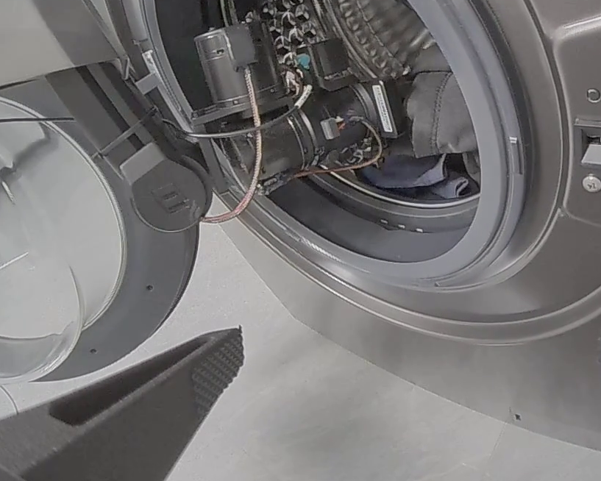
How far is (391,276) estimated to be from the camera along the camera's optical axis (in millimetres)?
321

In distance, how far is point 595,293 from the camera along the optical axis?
17.1 cm

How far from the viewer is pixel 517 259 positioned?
200 millimetres

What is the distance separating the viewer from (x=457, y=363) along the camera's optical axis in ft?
1.191

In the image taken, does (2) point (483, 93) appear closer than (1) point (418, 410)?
Yes

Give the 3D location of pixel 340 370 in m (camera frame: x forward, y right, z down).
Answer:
(0.597, 0.055, 0.201)

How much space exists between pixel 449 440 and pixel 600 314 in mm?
346

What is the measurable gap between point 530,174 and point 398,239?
0.628 feet

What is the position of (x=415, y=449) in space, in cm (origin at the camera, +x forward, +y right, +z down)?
(46.7, 13.1, 27.7)

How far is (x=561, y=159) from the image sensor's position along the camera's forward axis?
130 mm

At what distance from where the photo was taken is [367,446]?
50.4 centimetres

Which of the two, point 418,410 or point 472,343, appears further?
point 418,410

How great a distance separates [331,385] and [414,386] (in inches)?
5.12

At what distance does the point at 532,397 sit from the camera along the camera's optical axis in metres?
0.316

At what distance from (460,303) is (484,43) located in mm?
219

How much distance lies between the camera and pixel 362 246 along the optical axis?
0.355m

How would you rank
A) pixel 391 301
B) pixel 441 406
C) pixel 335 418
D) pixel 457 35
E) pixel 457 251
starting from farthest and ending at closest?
pixel 335 418 → pixel 441 406 → pixel 391 301 → pixel 457 251 → pixel 457 35

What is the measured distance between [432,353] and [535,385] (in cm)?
11.2

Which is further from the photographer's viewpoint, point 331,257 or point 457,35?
point 331,257

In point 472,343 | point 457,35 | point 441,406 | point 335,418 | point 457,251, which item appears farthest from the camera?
point 335,418

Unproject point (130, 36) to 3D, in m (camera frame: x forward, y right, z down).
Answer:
(0.346, -0.181, -0.190)

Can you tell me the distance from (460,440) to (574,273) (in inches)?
14.11

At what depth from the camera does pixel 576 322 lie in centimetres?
19.6
